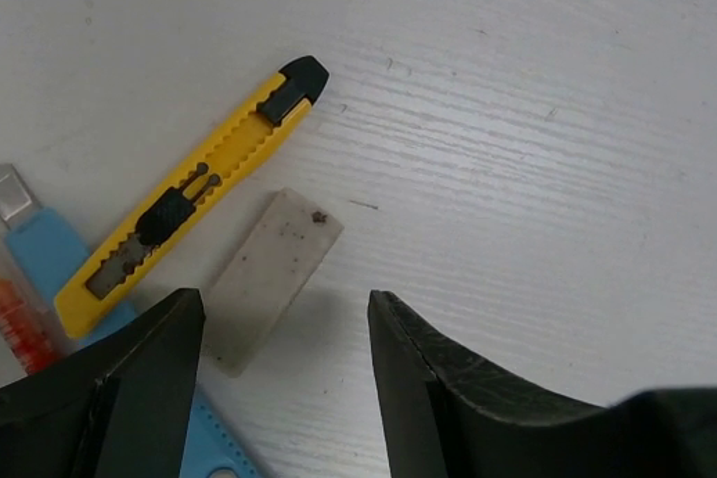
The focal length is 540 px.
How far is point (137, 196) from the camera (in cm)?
16.0
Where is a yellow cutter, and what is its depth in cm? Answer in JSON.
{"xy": [197, 193], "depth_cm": 15.3}
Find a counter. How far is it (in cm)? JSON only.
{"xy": [522, 108], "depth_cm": 17.3}
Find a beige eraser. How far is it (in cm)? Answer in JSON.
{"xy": [270, 277], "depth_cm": 16.5}
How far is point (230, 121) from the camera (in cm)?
15.4
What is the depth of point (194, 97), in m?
0.160
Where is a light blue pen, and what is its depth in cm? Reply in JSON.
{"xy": [206, 446], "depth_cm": 15.9}
